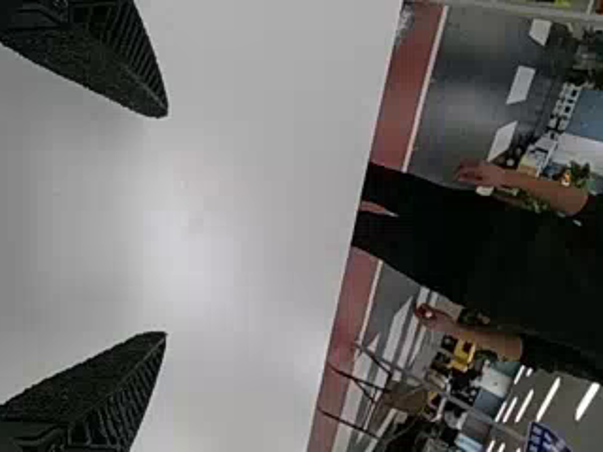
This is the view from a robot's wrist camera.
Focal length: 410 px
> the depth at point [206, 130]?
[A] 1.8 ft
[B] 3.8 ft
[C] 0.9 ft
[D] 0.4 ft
[C] 0.9 ft
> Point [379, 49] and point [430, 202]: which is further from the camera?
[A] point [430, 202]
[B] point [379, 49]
[A] point [430, 202]
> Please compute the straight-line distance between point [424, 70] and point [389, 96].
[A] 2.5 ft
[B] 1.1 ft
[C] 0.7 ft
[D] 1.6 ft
[D] 1.6 ft
